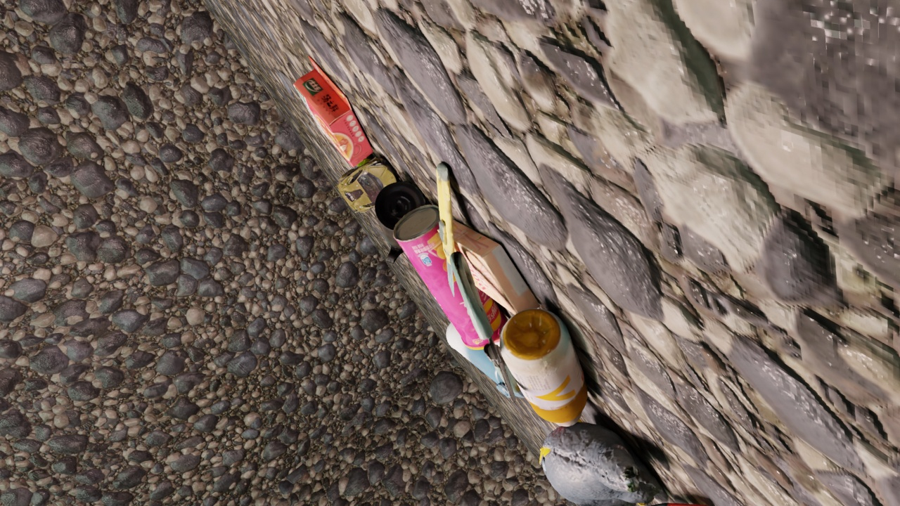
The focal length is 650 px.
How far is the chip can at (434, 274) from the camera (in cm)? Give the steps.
Edge pixels: (412, 210), (494, 340)
Real size parallel to the image plane ≈ 20.6 cm
Apparent size = √((494 − 412)² + (340 − 210)²) = 154 px
Distance = focal length × real size / apparent size = 650 × 20.6 / 154 = 86.9 cm
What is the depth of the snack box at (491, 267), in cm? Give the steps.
Edge pixels: (455, 220), (515, 314)
Real size parallel to the image plane ≈ 12.4 cm
Apparent size = √((515 − 455)² + (314 − 220)²) = 112 px
Distance = focal length × real size / apparent size = 650 × 12.4 / 112 = 72.0 cm
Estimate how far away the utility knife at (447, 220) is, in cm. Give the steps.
Edge pixels: (441, 163), (452, 293)
Real size parallel to the image plane ≈ 14.2 cm
Apparent size = √((452 − 441)² + (293 − 163)²) = 130 px
Distance = focal length × real size / apparent size = 650 × 14.2 / 130 = 71.0 cm
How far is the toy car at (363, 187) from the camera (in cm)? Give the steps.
Edge pixels: (345, 201), (390, 167)
Real size parallel to the image plane ≈ 8.8 cm
Apparent size = √((390 − 345)² + (201 − 167)²) = 56 px
Distance = focal length × real size / apparent size = 650 × 8.8 / 56 = 102.1 cm
